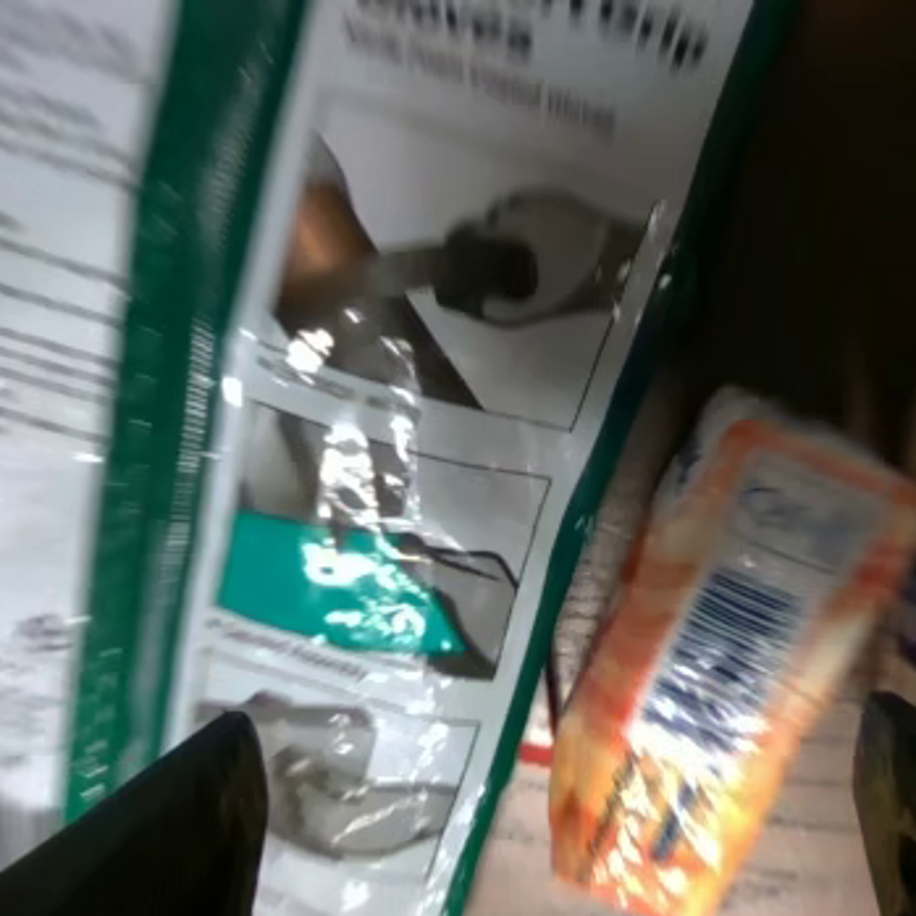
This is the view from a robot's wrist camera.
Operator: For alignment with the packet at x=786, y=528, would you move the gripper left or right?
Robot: Right.
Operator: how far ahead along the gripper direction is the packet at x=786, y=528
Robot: Roughly 2.7 centimeters.
